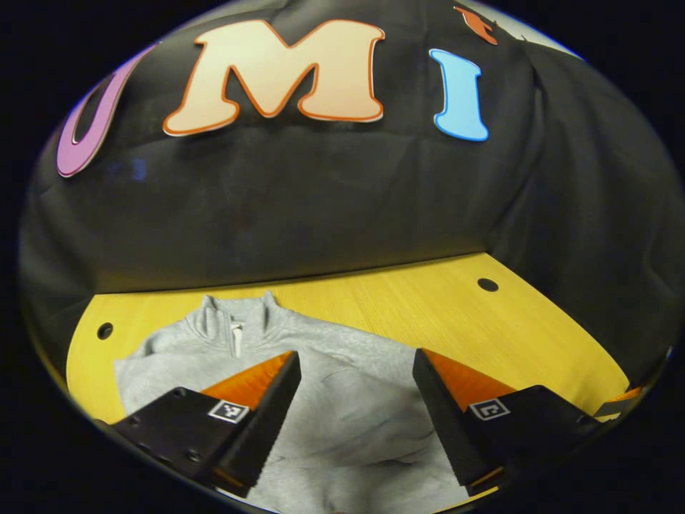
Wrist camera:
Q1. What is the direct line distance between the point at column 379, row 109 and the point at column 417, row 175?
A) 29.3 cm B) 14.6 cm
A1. B) 14.6 cm

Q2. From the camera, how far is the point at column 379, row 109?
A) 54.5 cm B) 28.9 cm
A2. B) 28.9 cm

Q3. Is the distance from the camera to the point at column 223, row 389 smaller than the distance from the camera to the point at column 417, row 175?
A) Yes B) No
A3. A) Yes

